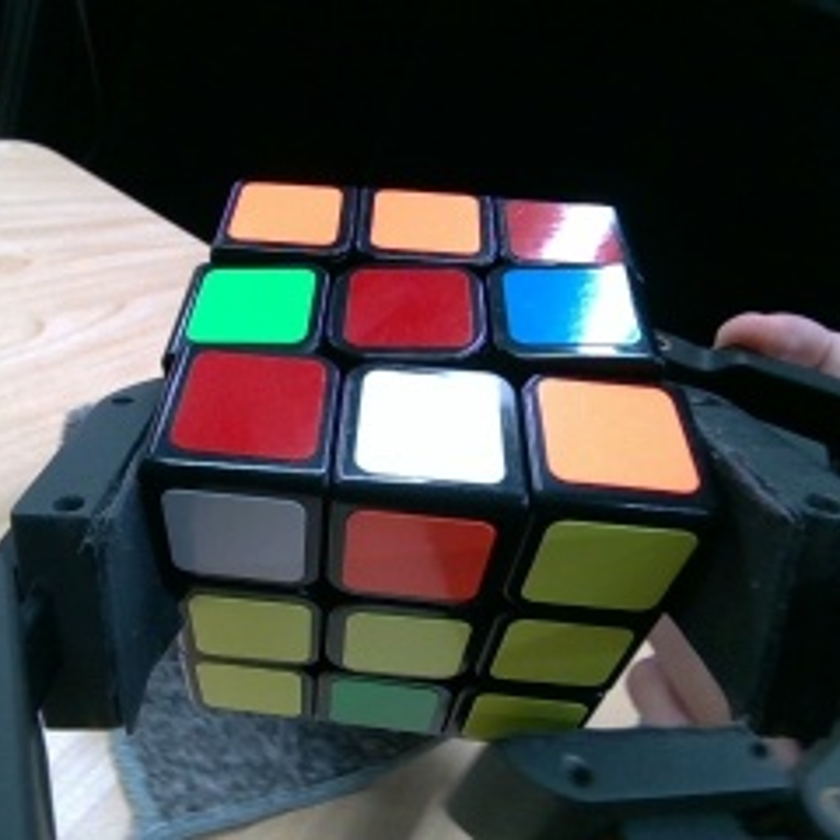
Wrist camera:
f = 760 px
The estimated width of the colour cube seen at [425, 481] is six centimetres.
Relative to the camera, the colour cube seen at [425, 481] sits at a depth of eight centimetres.
